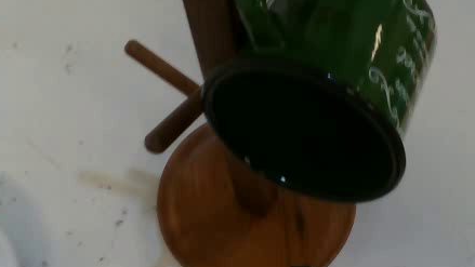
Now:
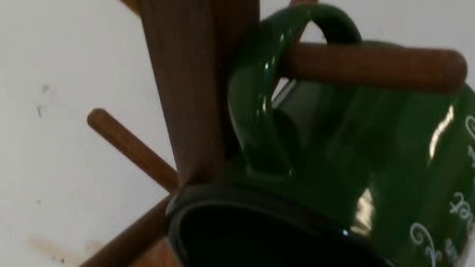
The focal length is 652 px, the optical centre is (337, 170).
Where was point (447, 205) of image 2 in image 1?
[394, 57]
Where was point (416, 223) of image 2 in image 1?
[372, 67]
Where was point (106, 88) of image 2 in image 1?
[119, 41]
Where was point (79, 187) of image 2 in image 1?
[112, 127]
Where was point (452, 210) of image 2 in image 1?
[398, 60]
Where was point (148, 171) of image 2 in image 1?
[176, 85]
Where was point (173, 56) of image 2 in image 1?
out of view
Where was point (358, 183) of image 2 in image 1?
[331, 48]
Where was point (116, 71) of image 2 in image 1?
[125, 26]
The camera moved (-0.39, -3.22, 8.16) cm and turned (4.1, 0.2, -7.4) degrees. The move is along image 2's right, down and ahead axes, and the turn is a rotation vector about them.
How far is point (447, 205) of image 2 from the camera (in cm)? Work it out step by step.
In image 1: (394, 57)
Lens distortion: small
With the camera's turn undone = (394, 57) rotated by (-4.1, -0.2, 7.4) degrees = (402, 112)
Parallax in y = 112 - 205 = -93 px
Pixels from centre = 112 - 170 = -58 px
Depth = (focal length × move down - pixels from centre × move ahead) / parallax = (652 × (-3.22) - (-58) × 8.16) / (-93) = (-2099.44 - (-473.28)) / (-93) = -1626.16 / (-93) = 17.5 cm
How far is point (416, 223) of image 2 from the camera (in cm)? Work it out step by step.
In image 1: (372, 67)
Lens distortion: small
With the camera's turn undone = (372, 67) rotated by (-4.1, -0.2, 7.4) degrees = (379, 119)
Parallax in y = 119 - 223 = -104 px
Pixels from centre = 119 - 170 = -51 px
Depth = (focal length × move down - pixels from centre × move ahead) / parallax = (652 × (-3.22) - (-51) × 8.16) / (-104) = (-2099.44 - (-416.16)) / (-104) = -1683.28 / (-104) = 16.2 cm
